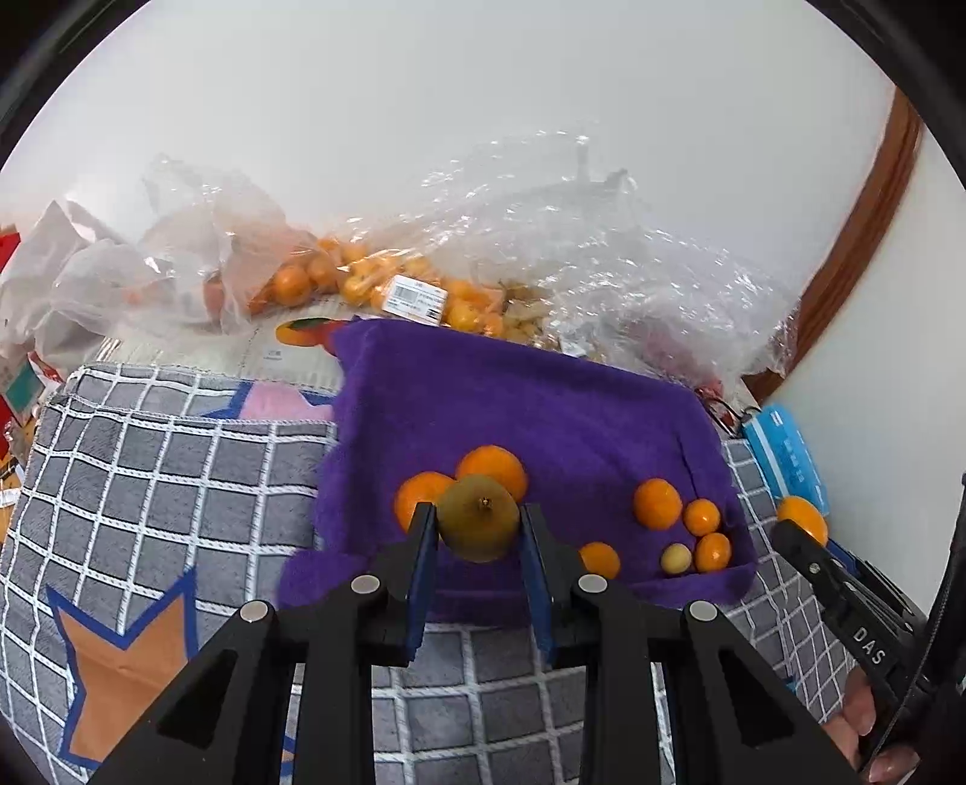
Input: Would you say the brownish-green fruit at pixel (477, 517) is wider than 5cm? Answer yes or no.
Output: no
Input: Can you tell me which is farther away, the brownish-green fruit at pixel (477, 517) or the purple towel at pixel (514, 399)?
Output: the purple towel
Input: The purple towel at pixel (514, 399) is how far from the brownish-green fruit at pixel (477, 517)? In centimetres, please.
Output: about 21.0cm
